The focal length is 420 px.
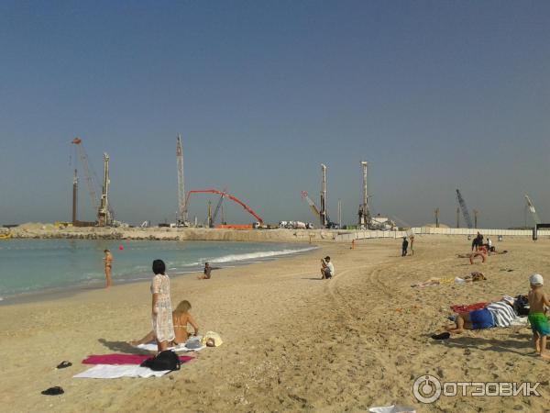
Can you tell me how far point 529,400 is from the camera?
14.6 ft

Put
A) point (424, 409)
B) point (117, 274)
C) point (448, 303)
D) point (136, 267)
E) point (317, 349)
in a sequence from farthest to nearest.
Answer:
point (136, 267) > point (117, 274) > point (448, 303) > point (317, 349) > point (424, 409)

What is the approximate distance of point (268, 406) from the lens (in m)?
4.86

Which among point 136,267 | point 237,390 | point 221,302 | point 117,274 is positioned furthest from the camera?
point 136,267

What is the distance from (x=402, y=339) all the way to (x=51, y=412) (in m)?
5.29

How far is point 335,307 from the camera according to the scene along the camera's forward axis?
1070 centimetres

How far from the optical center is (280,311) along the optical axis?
10617 millimetres

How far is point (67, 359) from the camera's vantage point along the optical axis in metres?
7.09

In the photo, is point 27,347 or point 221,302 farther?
point 221,302

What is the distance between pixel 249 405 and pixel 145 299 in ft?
32.7

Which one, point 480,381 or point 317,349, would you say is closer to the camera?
point 480,381

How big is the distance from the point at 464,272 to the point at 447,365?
1148 centimetres

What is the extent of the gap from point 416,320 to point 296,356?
310 cm

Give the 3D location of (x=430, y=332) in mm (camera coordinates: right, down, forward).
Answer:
(2742, 2225, 7418)

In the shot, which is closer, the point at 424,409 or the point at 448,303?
the point at 424,409

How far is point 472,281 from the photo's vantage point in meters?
12.8

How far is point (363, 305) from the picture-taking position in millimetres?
10828

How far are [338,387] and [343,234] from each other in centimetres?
7402

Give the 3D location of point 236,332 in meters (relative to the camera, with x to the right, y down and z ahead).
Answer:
(-0.77, 2.54, 8.47)

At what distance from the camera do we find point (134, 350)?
7.47 m

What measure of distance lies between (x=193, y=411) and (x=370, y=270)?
16355 mm

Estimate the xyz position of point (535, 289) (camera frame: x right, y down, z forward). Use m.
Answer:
(3.74, 1.19, 6.03)

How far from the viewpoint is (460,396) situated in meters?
4.73
